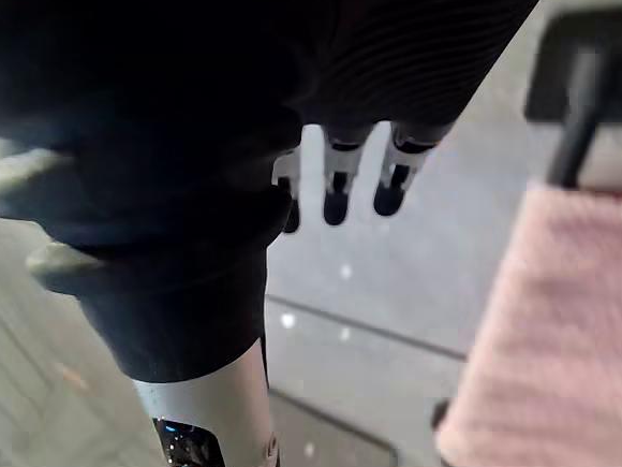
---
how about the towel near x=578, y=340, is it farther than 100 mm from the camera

Yes

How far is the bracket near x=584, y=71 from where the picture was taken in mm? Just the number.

196

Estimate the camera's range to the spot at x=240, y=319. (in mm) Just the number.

72

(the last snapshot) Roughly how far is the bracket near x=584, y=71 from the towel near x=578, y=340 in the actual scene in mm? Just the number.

166

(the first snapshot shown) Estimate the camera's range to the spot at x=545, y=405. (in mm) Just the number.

235

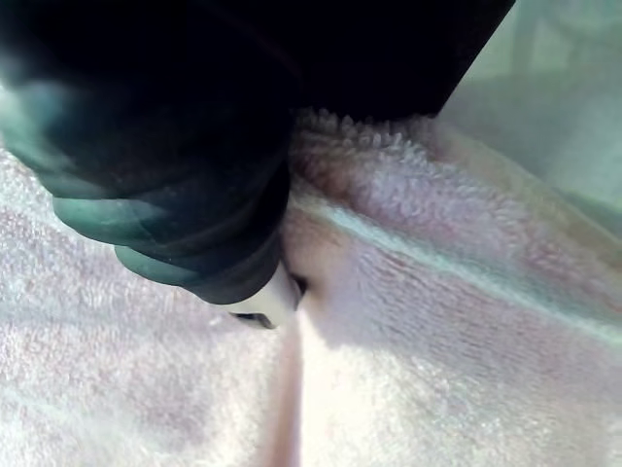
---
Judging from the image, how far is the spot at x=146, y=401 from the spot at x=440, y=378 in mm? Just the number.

105

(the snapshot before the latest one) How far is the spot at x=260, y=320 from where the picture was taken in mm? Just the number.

81

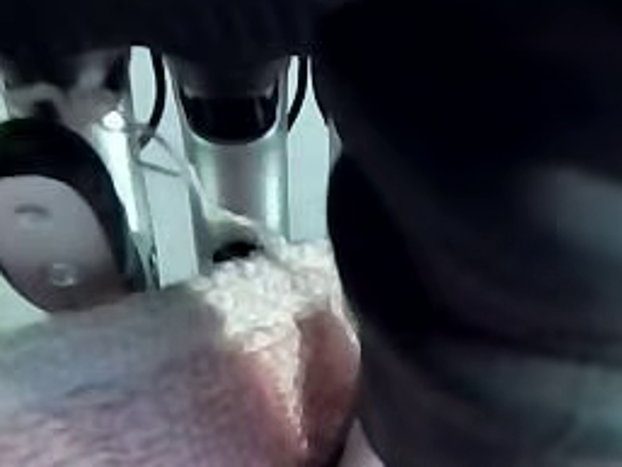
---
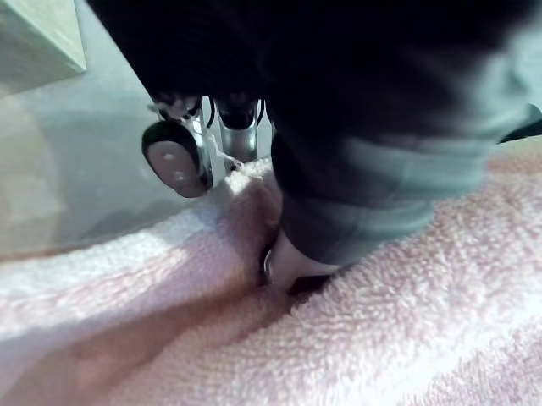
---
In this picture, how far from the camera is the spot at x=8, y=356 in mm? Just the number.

94

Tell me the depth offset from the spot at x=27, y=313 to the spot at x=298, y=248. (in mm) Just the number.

-21

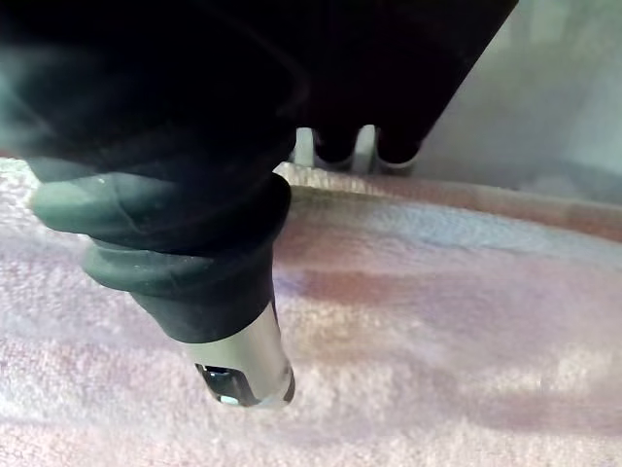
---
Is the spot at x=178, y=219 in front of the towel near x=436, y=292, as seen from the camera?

Yes

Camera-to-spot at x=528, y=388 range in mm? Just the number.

141

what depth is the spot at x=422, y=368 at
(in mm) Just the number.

137

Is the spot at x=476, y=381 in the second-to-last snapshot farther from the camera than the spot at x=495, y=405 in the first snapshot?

No

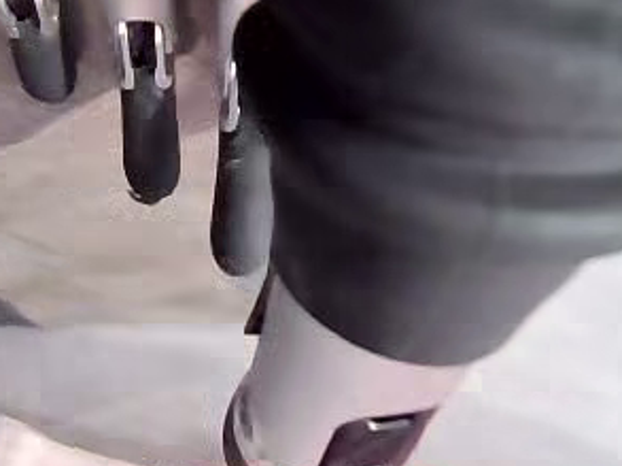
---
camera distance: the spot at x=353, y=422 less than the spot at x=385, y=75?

No

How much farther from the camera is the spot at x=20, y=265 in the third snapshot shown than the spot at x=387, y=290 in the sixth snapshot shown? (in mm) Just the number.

36

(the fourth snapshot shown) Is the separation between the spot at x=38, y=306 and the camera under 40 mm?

No

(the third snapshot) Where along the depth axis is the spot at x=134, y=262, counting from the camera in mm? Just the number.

103

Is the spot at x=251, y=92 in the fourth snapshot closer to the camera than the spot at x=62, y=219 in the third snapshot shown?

Yes

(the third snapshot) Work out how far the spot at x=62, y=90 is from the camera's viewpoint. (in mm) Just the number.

95

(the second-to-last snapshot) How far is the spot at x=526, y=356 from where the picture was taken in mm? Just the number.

141

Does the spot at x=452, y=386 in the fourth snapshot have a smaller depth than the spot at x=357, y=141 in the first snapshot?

Yes

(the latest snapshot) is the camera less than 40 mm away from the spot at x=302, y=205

No

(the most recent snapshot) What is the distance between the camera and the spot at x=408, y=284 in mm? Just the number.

63

